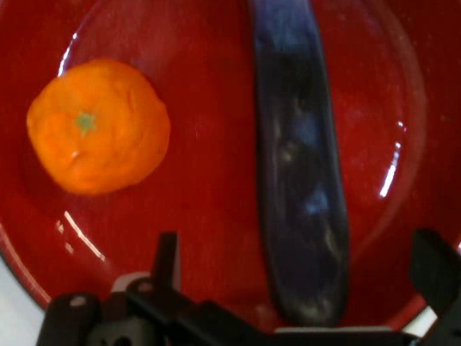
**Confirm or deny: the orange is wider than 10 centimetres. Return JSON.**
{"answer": false}

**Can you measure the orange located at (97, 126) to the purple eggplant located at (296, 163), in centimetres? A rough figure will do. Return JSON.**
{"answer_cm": 9}

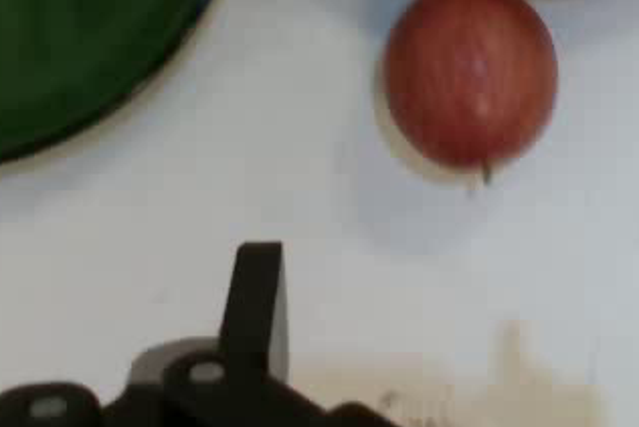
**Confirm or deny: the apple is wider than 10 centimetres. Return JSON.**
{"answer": false}

